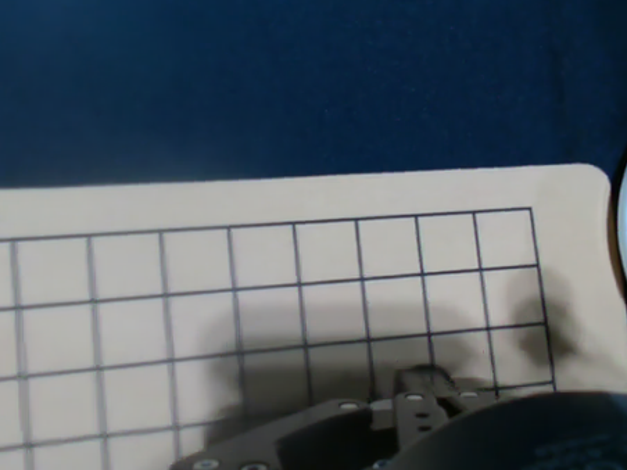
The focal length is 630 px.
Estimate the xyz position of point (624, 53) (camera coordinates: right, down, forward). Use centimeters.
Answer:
(13.0, -7.6, 26.4)

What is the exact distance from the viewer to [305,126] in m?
0.24

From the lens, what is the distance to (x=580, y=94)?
0.848 ft

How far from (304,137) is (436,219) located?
0.06m

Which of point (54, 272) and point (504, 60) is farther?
point (504, 60)

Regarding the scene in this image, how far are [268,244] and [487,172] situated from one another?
0.09 m

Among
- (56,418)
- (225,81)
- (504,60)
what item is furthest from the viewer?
(504,60)

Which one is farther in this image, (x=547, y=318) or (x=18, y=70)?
(x=547, y=318)

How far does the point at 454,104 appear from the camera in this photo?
0.25 meters

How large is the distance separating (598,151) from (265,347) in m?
0.16

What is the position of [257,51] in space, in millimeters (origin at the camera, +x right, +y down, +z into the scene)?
(-21, -68, 235)

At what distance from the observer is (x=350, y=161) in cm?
23.8

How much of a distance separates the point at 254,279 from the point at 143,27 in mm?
99

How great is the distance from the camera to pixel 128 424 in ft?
0.70

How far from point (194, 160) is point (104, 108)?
1.40 inches

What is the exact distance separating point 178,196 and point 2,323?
7.1 centimetres

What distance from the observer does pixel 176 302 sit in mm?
220

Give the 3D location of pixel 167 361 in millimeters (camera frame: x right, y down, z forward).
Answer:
(-51, 44, 217)

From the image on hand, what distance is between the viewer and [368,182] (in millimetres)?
237

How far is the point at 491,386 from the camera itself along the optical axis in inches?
9.36

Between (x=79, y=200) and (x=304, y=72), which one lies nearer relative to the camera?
(x=79, y=200)

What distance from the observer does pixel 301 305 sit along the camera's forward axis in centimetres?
22.8

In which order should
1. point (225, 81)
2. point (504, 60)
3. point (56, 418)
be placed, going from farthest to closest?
point (504, 60) → point (225, 81) → point (56, 418)
